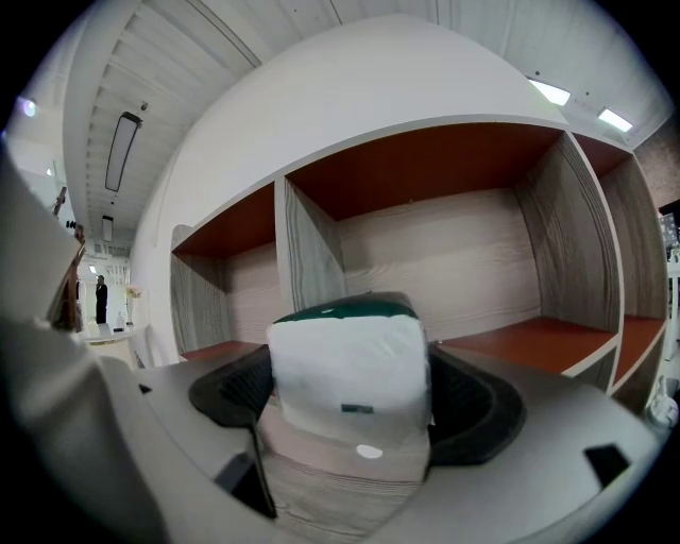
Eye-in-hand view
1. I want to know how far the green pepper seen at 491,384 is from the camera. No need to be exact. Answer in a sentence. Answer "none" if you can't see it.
none
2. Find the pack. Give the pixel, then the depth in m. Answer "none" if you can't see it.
345,361, 0.07 m
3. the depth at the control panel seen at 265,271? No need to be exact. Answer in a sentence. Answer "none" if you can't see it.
none
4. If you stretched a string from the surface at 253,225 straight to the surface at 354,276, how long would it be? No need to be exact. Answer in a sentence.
That's roughly 0.17 m.
